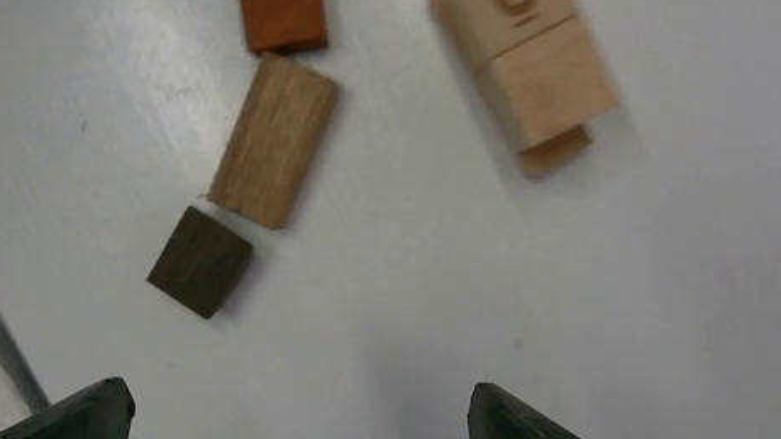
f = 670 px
Suppose the small dark block at (202, 261) gets flicked horizontally so it leaves the picture as soon as possible. Does it go left or right? Left.
If I flick the small dark block at (202, 261) sideways toward whichever left-or-right border of the image is farthest, does it go left or right? Right.
